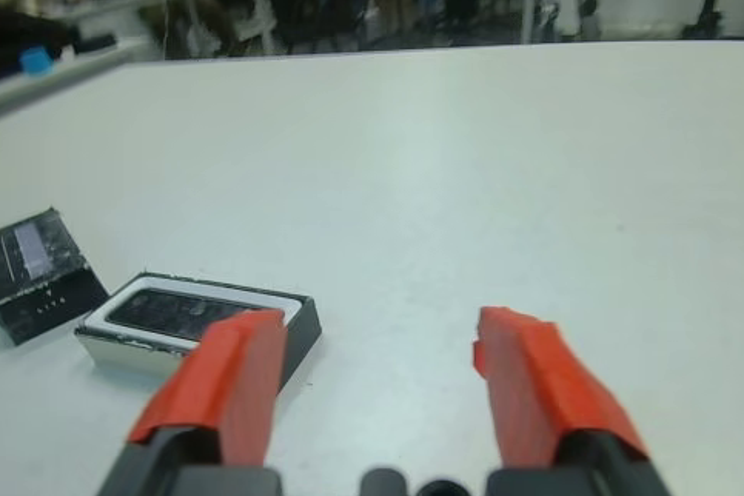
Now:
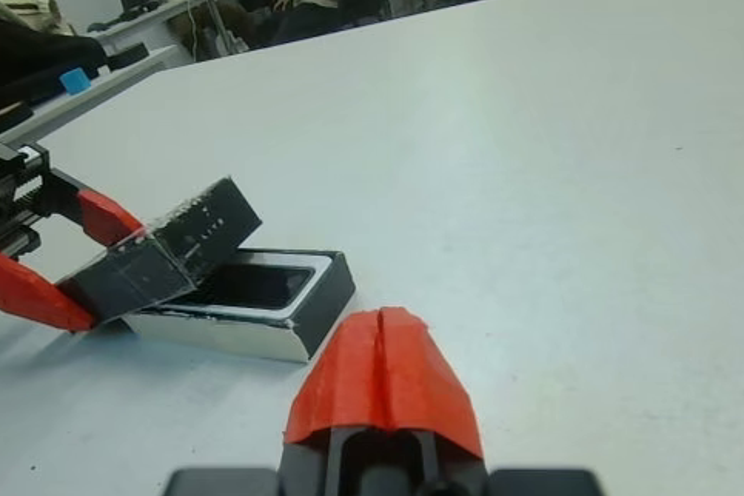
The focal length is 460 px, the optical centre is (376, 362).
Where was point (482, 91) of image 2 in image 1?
[450, 143]
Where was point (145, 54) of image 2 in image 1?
[113, 42]
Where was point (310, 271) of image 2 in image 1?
[280, 313]
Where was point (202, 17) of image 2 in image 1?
[176, 8]
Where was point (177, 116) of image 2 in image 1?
[145, 119]
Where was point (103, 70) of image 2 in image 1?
[67, 51]
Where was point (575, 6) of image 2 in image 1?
[540, 70]
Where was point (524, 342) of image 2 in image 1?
[472, 404]
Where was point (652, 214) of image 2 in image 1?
[591, 290]
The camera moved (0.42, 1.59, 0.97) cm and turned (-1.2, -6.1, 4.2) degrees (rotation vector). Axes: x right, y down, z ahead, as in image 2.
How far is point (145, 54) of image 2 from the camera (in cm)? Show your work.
Same point in image 1: (113, 42)
Lens distortion: small
Without the rotation = (113, 42) rotated by (1.2, 6.1, -4.2) degrees = (150, 63)
Shift in y = 63 - 54 = 9 px, too small to triangulate
Depth ≈ 96.7 cm
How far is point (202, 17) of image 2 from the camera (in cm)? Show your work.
Same point in image 1: (176, 8)
Lens distortion: small
Without the rotation = (176, 8) rotated by (1.2, 6.1, -4.2) degrees = (205, 21)
Shift in y = 21 - 17 = 4 px, too small to triangulate
Depth ≈ 226.1 cm
